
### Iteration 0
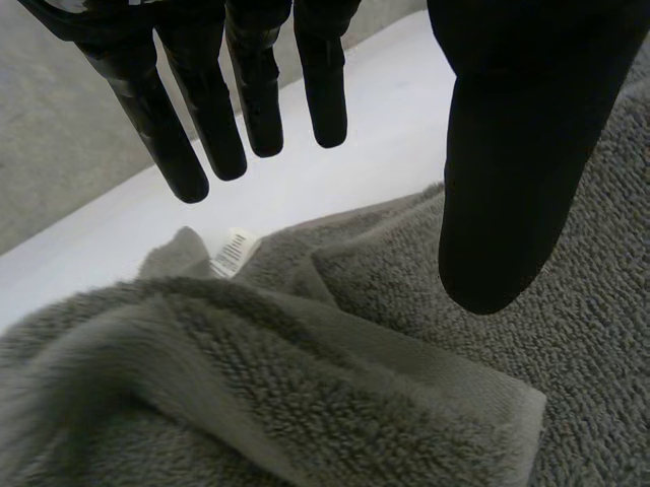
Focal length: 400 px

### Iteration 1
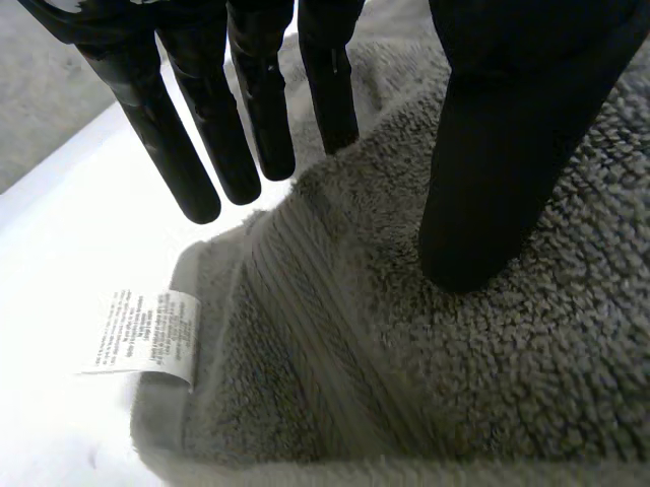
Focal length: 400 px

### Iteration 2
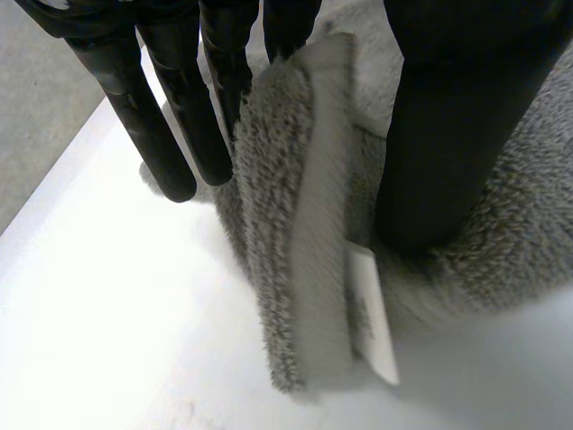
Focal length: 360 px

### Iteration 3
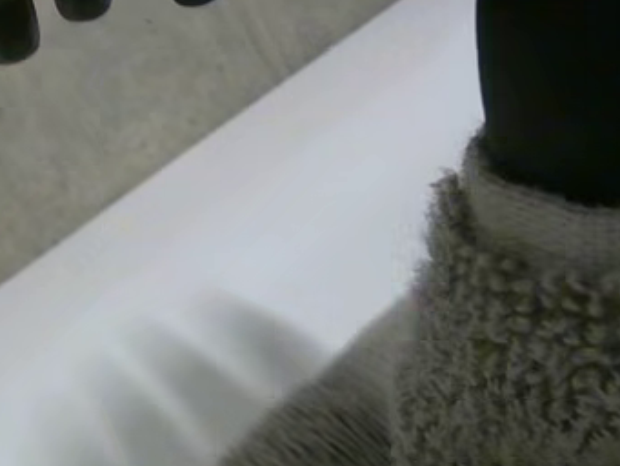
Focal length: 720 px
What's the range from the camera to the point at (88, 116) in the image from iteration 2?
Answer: Maybe 615mm.
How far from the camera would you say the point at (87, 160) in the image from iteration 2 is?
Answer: Estimated at 488mm.
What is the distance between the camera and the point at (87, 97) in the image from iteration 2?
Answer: It's roughly 611mm from the lens.
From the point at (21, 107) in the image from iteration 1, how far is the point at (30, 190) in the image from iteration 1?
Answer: Around 150mm.
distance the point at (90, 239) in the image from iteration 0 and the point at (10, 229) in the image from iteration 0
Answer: 188mm or so.
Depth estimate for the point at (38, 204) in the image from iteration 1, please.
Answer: The depth is 441mm.
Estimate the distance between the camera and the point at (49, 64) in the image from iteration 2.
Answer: It's about 565mm away.
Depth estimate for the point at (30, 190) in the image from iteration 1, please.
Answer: Looks like 497mm.
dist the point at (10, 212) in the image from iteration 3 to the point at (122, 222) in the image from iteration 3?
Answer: About 89mm apart.
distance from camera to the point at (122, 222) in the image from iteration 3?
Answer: 473mm or so.
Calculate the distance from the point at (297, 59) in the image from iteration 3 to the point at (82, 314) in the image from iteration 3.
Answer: The distance is about 310mm.
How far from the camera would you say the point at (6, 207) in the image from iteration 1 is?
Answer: The point at (6, 207) in the image from iteration 1 sits about 490mm away.
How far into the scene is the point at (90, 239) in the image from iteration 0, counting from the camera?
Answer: 478mm.
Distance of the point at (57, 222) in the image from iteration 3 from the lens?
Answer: Somewhere near 507mm.
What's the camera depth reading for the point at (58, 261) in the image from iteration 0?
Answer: 459mm.
